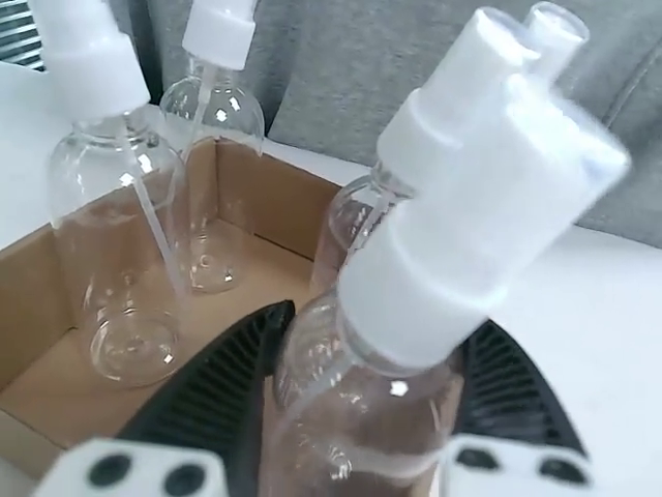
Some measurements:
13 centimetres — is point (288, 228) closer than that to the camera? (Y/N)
N
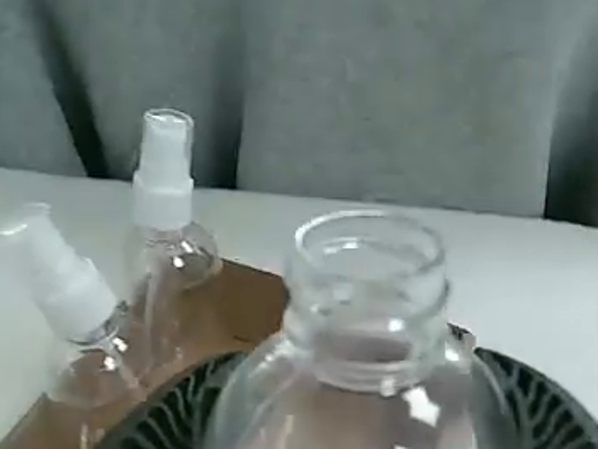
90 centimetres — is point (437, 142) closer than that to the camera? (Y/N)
Y
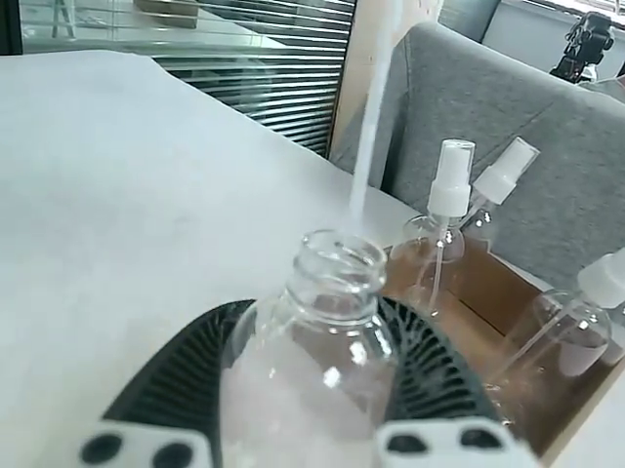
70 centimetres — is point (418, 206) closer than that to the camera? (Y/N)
Y
